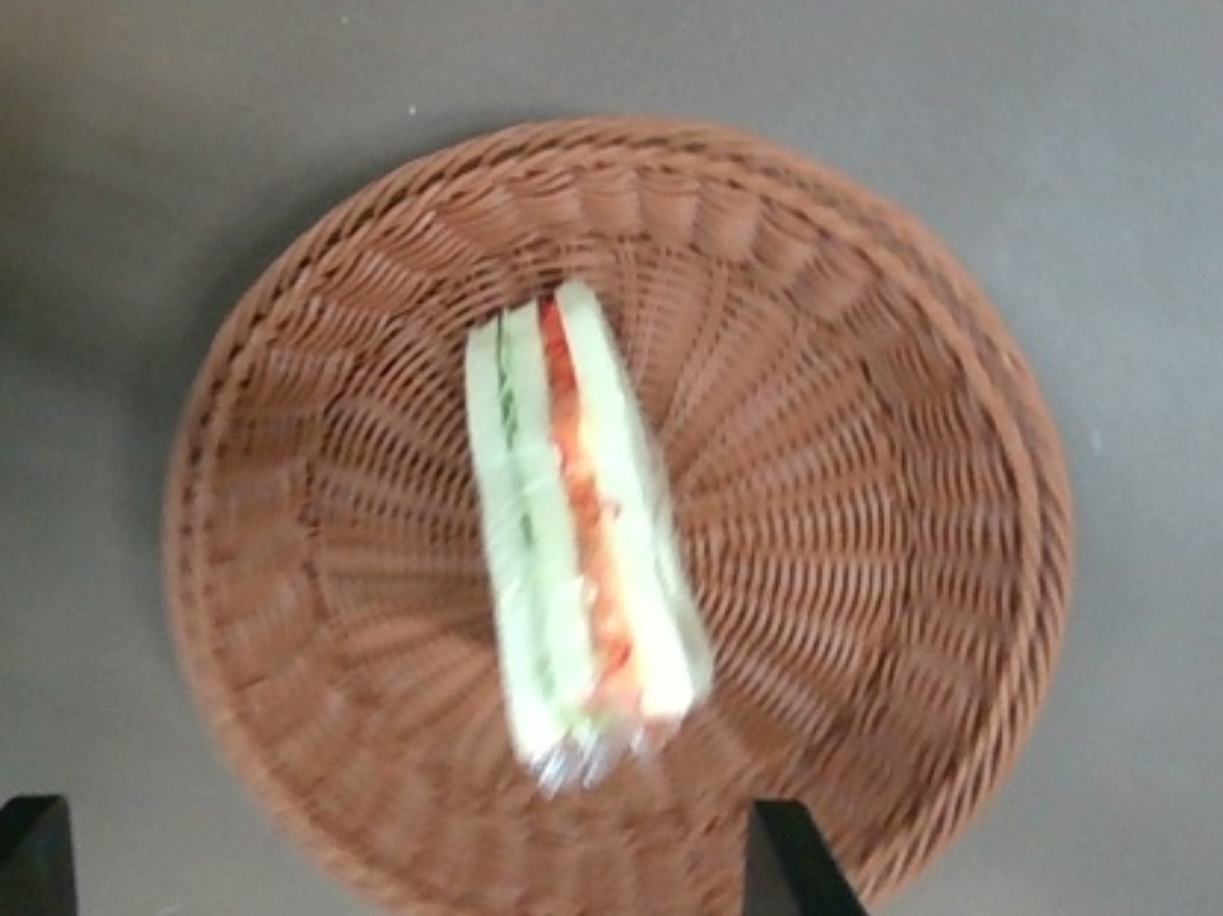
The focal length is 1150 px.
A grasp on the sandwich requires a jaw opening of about 6 centimetres.
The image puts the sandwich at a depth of 33 centimetres.
